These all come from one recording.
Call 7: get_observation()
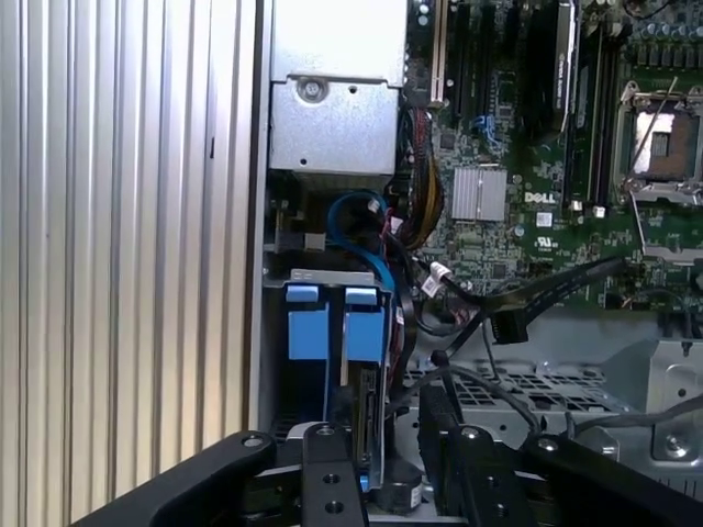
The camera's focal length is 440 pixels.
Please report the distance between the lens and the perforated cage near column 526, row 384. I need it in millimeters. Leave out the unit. 351
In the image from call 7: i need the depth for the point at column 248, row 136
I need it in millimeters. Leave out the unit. 378
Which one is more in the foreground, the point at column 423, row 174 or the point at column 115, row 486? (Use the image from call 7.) point at column 423, row 174
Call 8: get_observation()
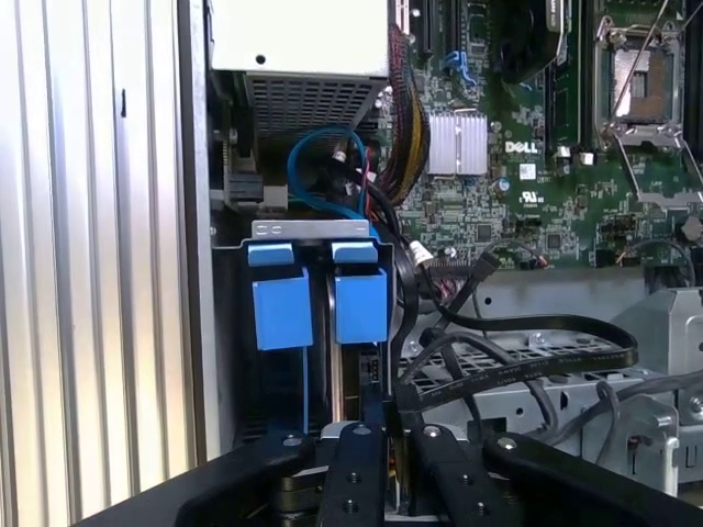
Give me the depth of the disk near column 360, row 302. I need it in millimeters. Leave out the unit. 166
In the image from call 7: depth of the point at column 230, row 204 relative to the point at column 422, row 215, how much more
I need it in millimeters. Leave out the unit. 87
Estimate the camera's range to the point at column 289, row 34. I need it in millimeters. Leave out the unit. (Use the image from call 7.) 208
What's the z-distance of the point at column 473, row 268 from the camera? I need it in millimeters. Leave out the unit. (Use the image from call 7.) 366
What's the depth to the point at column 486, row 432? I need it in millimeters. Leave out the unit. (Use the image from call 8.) 243
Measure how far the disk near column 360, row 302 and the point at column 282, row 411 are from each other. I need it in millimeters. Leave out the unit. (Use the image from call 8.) 143
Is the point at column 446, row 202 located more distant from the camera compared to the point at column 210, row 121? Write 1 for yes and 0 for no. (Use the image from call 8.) 1
